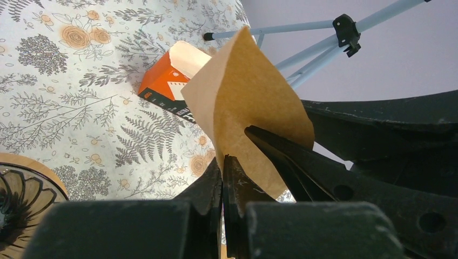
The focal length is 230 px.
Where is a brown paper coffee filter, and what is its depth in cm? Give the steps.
Position in the image: (239, 91)
Edge pixels: (214, 146), (292, 89)
Size in pixels = √((292 − 214)² + (146 − 89)²) = 97 px
True size ≈ 5.2 cm
Distance = focal length × true size / size in pixels = 230 × 5.2 / 97 = 12.3 cm
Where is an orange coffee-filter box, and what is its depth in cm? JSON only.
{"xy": [167, 76], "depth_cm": 36.1}
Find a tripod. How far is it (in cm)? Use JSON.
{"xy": [341, 42], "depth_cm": 40.2}
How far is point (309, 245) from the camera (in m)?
0.03
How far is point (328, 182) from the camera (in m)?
0.11
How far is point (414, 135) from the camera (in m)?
0.11
